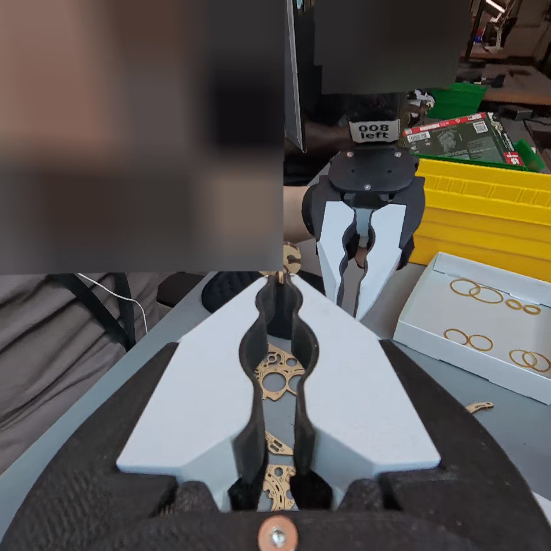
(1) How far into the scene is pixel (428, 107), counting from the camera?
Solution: 1140 millimetres
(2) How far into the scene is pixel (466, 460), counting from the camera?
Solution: 61 millimetres
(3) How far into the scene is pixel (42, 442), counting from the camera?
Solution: 305 millimetres
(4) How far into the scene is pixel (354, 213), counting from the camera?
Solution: 276 millimetres
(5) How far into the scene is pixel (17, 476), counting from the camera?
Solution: 280 millimetres
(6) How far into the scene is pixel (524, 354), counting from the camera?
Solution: 377 millimetres
